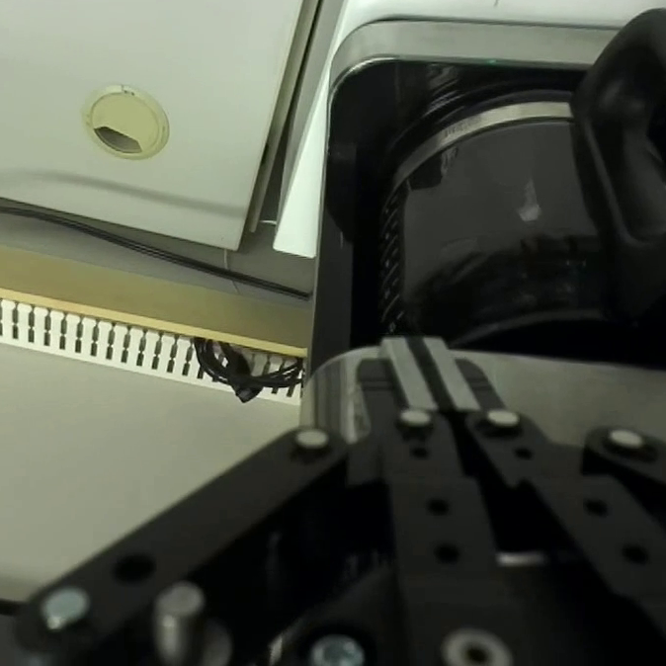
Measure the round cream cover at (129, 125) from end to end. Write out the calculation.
Physical span ≈ 7.0 cm
Endpoints: (97, 93), (157, 153)
Span in pixels = sqrt((157 - 97)^2 + (153 - 93)^2) = 85 px
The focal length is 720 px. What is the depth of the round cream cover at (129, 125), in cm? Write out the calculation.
Distance = focal length * physical span / span in pixels = 720 * 7.0 / 85 = 59.3 cm
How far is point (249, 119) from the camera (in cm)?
61.2
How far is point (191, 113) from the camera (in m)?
0.61
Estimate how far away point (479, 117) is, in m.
0.35
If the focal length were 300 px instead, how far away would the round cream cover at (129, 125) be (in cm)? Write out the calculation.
Distance = focal length * physical span / span in pixels = 300 * 7.0 / 85 = 24.7 cm
